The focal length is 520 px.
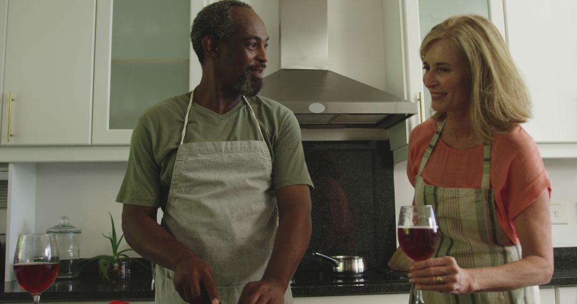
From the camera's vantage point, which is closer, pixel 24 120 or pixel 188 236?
pixel 188 236

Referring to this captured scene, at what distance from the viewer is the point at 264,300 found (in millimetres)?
969

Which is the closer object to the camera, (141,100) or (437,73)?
(437,73)

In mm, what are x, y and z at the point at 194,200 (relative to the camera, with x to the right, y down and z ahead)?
(-214, 110, 1183)

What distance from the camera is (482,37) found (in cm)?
115

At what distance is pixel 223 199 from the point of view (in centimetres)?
119

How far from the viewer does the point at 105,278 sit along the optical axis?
2311mm

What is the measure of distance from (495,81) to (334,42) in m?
1.59

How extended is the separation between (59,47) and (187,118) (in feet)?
4.14

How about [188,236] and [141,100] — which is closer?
[188,236]

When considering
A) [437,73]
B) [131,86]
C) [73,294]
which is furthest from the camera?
[131,86]

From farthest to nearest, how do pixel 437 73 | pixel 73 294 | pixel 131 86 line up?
pixel 131 86 → pixel 73 294 → pixel 437 73

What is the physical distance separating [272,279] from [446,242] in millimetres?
420

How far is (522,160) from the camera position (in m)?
1.10

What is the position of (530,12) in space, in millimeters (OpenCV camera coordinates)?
(1112, -643, 2400)

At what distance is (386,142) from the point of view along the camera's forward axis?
8.52 feet

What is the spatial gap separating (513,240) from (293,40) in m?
1.54

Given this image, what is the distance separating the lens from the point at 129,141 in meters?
2.21

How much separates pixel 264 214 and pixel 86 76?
137 centimetres

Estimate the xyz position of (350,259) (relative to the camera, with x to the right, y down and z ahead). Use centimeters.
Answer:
(27, 46, 224)

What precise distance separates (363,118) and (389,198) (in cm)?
45

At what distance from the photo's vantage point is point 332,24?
8.73 ft

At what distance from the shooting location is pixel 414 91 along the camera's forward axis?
2.32 meters
